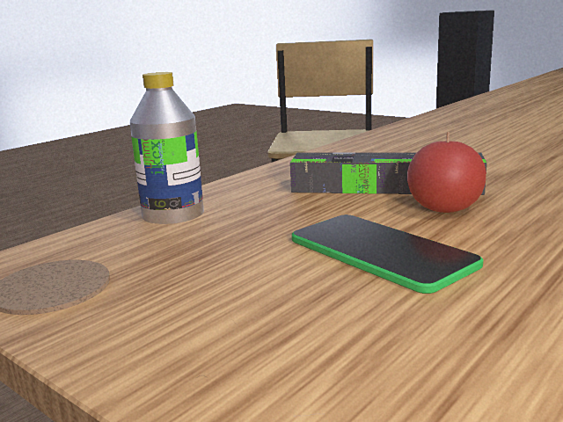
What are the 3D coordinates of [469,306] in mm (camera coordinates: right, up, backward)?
(131, -67, -412)

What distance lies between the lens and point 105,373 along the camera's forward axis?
0.355 metres

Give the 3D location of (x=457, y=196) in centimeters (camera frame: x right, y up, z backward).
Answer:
(16.9, 1.4, -56.5)

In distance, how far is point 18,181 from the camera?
3.887 metres

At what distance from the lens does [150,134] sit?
0.577 metres

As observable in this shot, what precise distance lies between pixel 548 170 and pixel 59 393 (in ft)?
2.028

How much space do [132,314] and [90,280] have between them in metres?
0.071

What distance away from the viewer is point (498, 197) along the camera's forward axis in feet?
2.092

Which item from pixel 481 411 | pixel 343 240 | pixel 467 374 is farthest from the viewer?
pixel 343 240

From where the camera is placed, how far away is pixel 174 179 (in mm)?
593

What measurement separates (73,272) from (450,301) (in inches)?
11.92

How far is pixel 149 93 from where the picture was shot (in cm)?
58.4

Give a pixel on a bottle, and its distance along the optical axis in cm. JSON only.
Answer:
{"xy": [165, 154], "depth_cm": 58.3}

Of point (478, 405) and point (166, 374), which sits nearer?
point (478, 405)

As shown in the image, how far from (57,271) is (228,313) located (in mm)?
169

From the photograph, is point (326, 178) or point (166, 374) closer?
point (166, 374)

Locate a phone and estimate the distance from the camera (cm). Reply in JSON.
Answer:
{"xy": [389, 252], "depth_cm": 48.7}

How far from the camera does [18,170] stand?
4168 mm

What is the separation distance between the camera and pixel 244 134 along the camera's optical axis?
505.8cm
